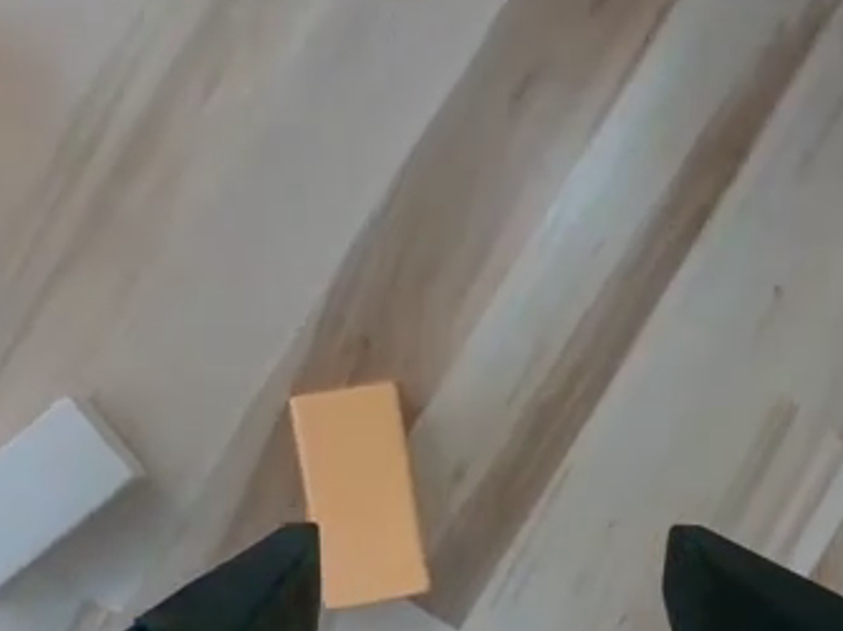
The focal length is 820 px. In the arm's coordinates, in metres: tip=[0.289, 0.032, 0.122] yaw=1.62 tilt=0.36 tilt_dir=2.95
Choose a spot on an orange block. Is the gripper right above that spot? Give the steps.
Orange block: at (357, 495)
Where the gripper would land: (429, 489)
Error right in the image ≈ -0.021 m
Error up in the image ≈ 0.000 m
Image right, in the arm's axes = (cos(yaw), sin(yaw)) = (cos(1.62), sin(1.62)) = (-0.049, 0.999)
Image up, in the arm's axes = (-sin(yaw), cos(yaw)) = (-0.999, -0.049)
Move = error right · image right + error up · image up = -0.021 · (-0.049, 0.999) + 0.000 · (-0.999, -0.049) = (0.001, -0.021) m
Target = tip + move = (0.289, 0.032) + (0.001, -0.021) = (0.290, 0.011) m
Length of the move = √(0.001² + (-0.021)²) = 0.021 m
Lined up (within 0.02 m)? 0.021 ≥ 0.02, so no
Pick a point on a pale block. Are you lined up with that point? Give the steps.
Pale block: at (13, 498)
Where the gripper would land: (429, 489)
Error right in the image ≈ -0.115 m
Error up in the image ≈ 0.000 m
Image right, in the arm's axes = (cos(yaw), sin(yaw)) = (cos(1.62), sin(1.62)) = (-0.049, 0.999)
Image up, in the arm's axes = (-sin(yaw), cos(yaw)) = (-0.999, -0.049)
Move = error right · image right + error up · image up = -0.115 · (-0.049, 0.999) + 0.000 · (-0.999, -0.049) = (0.006, -0.115) m
Target = tip + move = (0.289, 0.032) + (0.006, -0.115) = (0.295, -0.083) m
Length of the move = √(0.006² + (-0.115)²) = 0.115 m
Lined up (within 0.02 m)? 0.115 ≥ 0.02, so no
